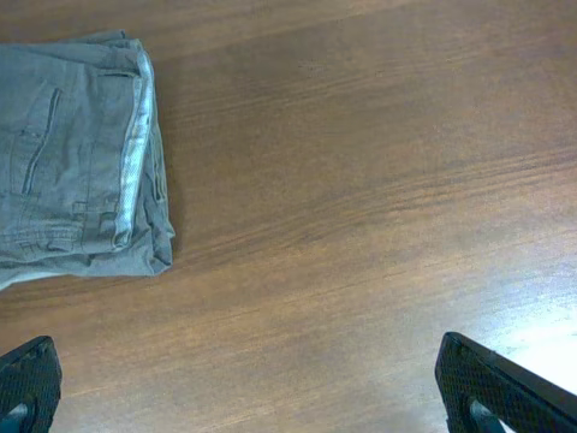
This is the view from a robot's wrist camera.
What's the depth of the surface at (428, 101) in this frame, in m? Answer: It's about 0.515 m away.
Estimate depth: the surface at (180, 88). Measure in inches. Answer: Depth: 19.1 in.
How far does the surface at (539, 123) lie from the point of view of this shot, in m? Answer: Roughly 0.523 m from the viewpoint.
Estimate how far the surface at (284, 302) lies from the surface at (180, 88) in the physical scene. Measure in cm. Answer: Around 29.5 cm.
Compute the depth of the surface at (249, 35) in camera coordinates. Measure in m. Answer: About 0.508 m from the camera.
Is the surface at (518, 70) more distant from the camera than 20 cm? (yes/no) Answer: yes
